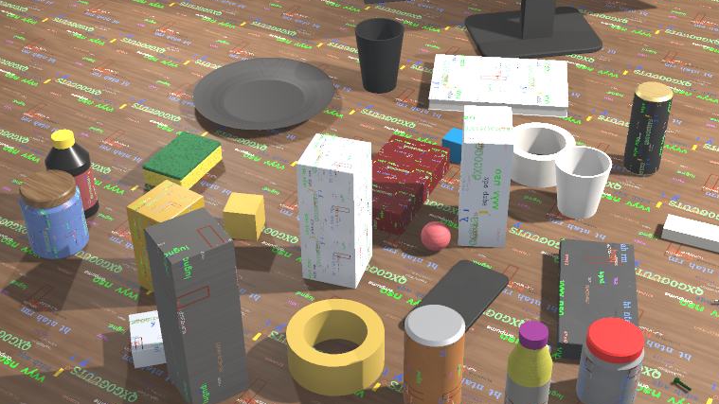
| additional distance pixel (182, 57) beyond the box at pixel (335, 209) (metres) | 0.58 |
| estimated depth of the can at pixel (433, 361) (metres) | 1.14 |
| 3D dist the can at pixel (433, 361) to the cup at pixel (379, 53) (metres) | 0.72 |
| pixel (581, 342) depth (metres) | 1.26 |
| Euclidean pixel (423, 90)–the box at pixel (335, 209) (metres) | 0.53 |
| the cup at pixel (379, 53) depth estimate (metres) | 1.73 |
